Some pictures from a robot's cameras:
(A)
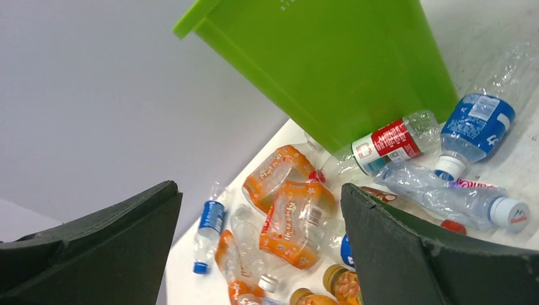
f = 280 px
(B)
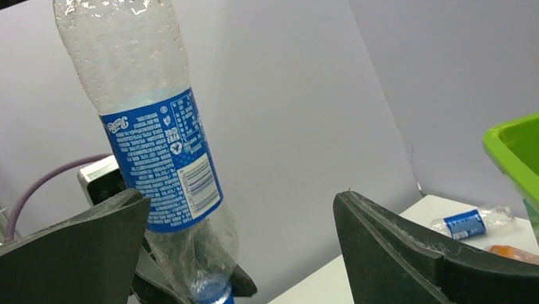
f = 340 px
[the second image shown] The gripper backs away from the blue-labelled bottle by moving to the right.
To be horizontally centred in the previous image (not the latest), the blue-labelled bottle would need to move left.
